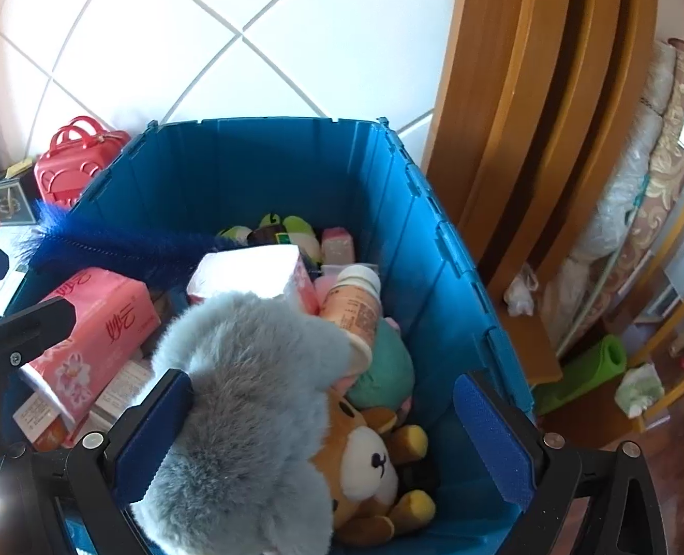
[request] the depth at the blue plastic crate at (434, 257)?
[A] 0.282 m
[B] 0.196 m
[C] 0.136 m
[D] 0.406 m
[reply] [A]
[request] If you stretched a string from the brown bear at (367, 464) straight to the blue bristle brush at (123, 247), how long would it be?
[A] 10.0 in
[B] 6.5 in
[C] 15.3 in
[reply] [A]
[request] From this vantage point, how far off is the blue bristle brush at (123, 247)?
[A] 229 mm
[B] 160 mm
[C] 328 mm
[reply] [A]
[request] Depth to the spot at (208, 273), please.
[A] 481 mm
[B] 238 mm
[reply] [B]
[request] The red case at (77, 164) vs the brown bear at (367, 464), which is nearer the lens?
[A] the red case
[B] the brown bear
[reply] [B]
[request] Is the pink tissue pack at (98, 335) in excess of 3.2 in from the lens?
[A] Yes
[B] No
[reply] [A]
